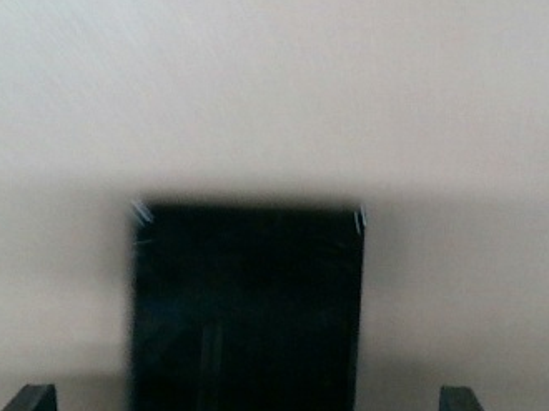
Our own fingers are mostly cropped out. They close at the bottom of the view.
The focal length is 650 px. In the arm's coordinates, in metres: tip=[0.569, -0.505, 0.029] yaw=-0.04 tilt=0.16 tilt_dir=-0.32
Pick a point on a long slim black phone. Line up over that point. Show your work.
Long slim black phone: at (243, 368)
Spot straight below the gripper: (244, 372)
Gap right in the picture: about 0.000 m
Gap up in the picture: about 0.001 m
Picture right, in the arm's axes = (cos(yaw), sin(yaw)) = (cos(-0.04), sin(-0.04)) = (0.999, -0.040)
Picture up, in the arm's axes = (-sin(yaw), cos(yaw)) = (0.040, 0.999)
Move = gap right * picture right + gap up * picture up = 0.000 * (0.999, -0.040) + 0.001 * (0.040, 0.999) = (0.000, 0.001) m
Goal = tip + move = (0.569, -0.505) + (0.000, 0.001) = (0.569, -0.504) m
Length of the move = sqrt(0.000^2 + 0.001^2) = 0.001 m
Lined up to begin with (within 0.02 m)? 0.001 < 0.02, so yes
